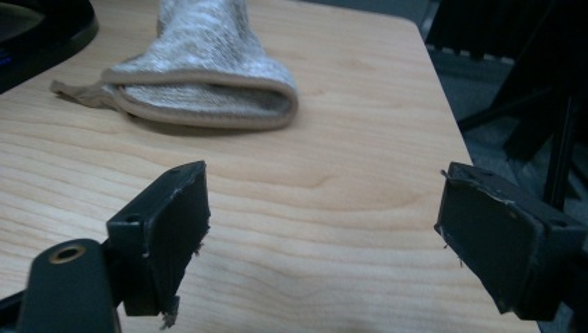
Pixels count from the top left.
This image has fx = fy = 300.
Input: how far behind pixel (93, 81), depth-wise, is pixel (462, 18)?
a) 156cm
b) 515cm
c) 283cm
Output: a
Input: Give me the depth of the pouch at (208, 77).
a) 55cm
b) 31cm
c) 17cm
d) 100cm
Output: c
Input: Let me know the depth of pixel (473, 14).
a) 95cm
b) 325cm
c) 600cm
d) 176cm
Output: d
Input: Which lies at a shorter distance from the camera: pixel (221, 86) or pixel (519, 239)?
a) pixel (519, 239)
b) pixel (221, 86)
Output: a
